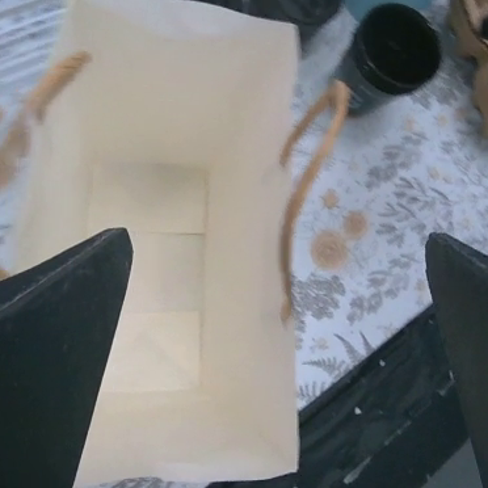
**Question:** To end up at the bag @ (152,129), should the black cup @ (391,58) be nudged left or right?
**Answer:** left

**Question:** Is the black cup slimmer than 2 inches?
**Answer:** no

